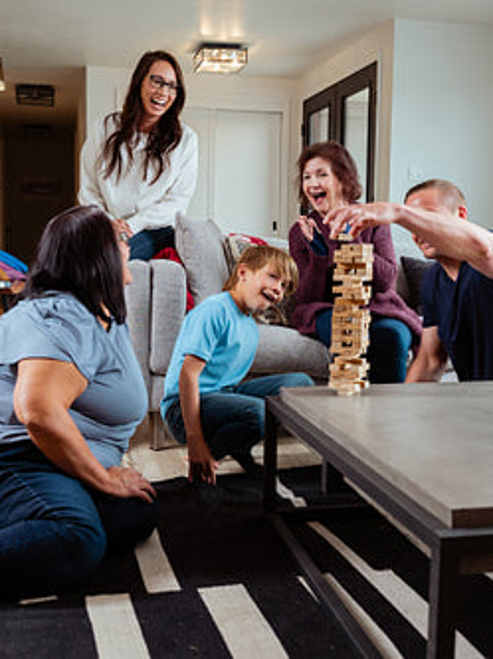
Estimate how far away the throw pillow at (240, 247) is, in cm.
320.7
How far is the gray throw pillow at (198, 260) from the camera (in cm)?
304.1
